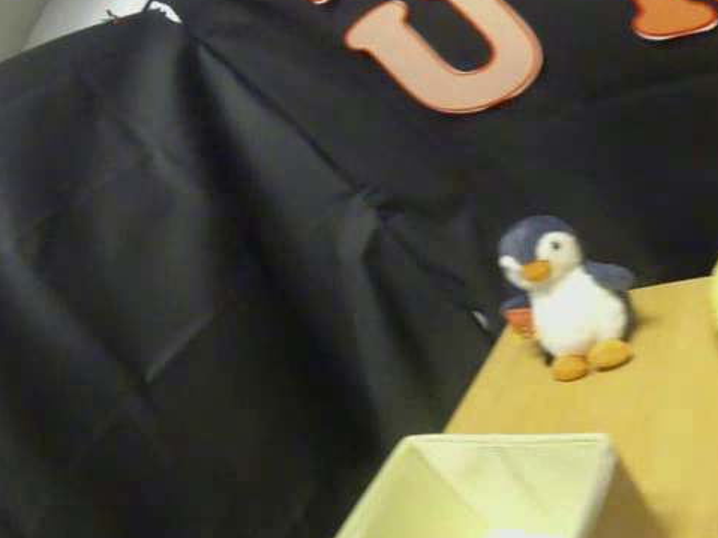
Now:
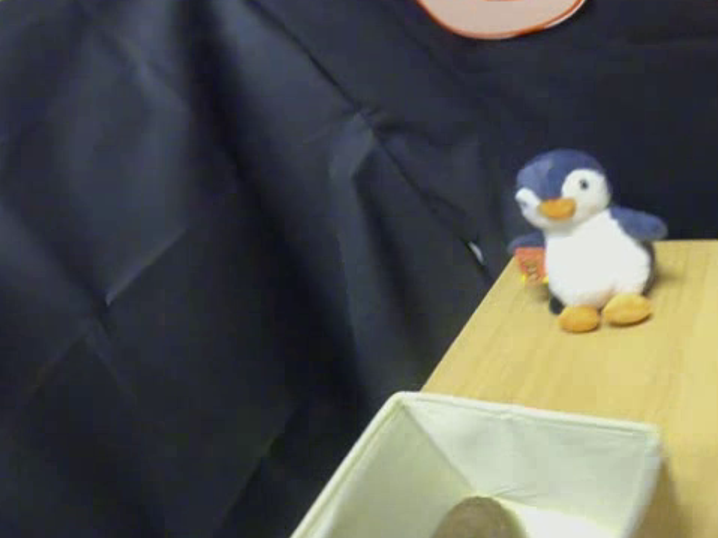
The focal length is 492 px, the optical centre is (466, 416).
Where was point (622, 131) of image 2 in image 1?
[591, 190]
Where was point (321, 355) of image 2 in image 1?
[346, 422]
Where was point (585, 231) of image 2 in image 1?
[563, 288]
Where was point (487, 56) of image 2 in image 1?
[465, 129]
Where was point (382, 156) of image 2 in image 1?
[385, 234]
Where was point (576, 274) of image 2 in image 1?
[559, 327]
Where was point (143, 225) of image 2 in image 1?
[173, 307]
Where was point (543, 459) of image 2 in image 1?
[529, 482]
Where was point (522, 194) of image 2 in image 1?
[504, 260]
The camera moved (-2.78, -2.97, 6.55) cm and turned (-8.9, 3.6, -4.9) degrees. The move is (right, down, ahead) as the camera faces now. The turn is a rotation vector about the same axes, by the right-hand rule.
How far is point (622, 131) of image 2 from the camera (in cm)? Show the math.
In image 1: (591, 190)
Lens distortion: too large to triangulate
Depth by eye ~ 58.6 cm
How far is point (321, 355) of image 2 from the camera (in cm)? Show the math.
In image 1: (346, 422)
Lens distortion: too large to triangulate
Depth by eye ~ 91.8 cm
